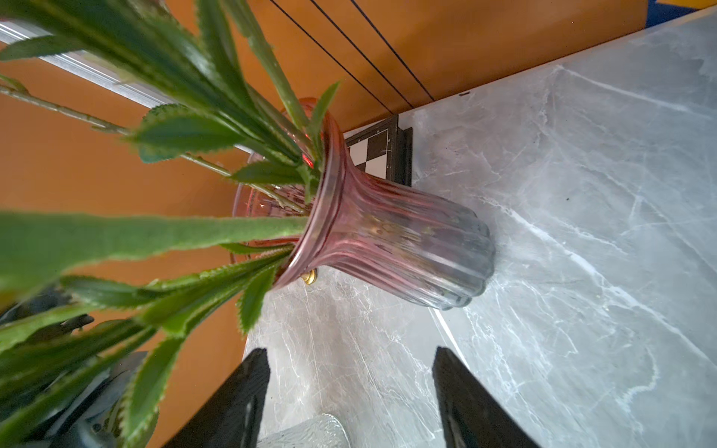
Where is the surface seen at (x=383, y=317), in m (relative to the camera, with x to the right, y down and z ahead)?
(0.042, 0.117, 0.319)

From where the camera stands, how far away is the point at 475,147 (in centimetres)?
28.7

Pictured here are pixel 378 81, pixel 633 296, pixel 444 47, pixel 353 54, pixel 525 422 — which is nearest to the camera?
pixel 633 296

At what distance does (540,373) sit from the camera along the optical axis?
0.663 ft

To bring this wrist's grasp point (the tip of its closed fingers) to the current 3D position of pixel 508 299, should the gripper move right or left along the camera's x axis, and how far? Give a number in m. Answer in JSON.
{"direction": "right", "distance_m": 0.144}

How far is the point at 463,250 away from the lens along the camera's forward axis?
0.213 m

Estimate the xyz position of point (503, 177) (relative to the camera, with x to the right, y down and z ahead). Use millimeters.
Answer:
(158, -40, 258)

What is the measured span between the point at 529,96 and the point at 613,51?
0.063m

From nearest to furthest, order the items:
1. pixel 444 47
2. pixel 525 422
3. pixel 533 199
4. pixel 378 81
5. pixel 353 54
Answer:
pixel 525 422
pixel 533 199
pixel 444 47
pixel 353 54
pixel 378 81

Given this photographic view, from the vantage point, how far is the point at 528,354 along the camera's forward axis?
8.29 inches

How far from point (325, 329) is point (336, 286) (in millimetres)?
63

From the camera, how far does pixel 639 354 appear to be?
170mm

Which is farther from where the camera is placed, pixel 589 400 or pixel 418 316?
pixel 418 316

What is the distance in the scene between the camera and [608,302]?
0.186 meters

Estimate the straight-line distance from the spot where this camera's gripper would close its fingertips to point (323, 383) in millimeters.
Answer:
321

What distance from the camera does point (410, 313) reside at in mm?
294

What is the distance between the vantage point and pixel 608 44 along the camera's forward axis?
0.731 feet

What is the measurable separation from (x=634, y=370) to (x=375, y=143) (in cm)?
31.0

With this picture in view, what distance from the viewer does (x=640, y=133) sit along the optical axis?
19.5cm

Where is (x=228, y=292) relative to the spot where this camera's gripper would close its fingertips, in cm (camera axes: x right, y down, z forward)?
(-4.7, -2.5, 0.0)

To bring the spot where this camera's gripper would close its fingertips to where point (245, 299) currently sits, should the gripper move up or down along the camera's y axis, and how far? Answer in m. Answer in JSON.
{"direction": "up", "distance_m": 0.020}

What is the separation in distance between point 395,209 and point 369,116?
0.314 meters

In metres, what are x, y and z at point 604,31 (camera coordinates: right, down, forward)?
(0.234, -0.160, 0.231)

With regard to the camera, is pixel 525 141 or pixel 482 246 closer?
pixel 482 246

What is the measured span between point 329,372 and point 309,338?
6.5 centimetres

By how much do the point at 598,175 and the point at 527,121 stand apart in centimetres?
8.0

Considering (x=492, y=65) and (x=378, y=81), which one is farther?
(x=378, y=81)
